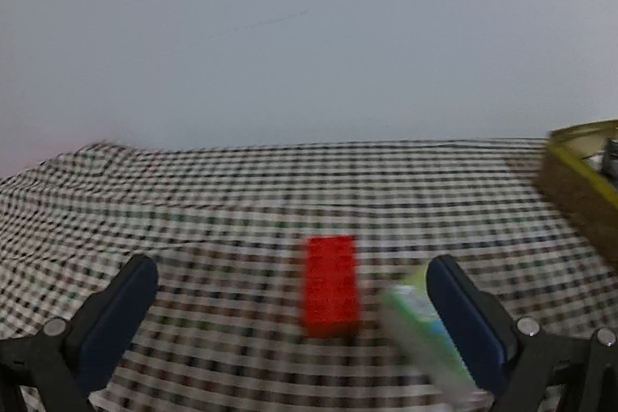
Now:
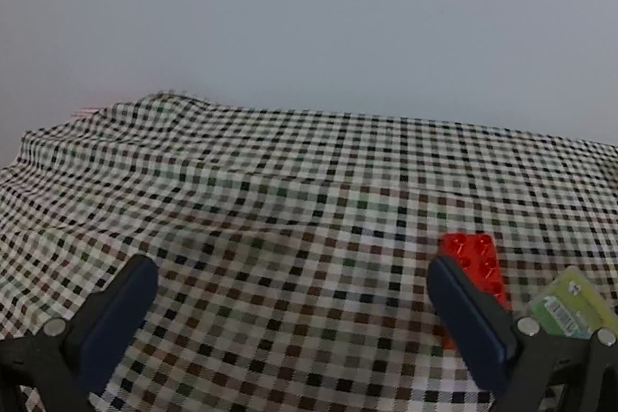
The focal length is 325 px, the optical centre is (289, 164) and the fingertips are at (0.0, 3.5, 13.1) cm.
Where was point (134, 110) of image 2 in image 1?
[74, 159]
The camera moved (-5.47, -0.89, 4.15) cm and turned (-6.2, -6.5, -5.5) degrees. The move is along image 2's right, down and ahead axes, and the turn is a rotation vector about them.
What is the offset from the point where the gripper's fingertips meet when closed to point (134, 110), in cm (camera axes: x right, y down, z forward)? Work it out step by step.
Same point in image 1: (74, 159)
Lens distortion: too large to triangulate
Depth ≈ 30.2 cm
Right of the camera ≈ -15.8 cm
Down from the camera ≈ -5.5 cm
From the fingertips = (right, down, depth) - fingertips = (-15.8, -5.5, 30.2) - (0.0, 3.5, 13.1) = (-15.8, -9.0, 17.1) cm
Is that point where the fingertips would close? no
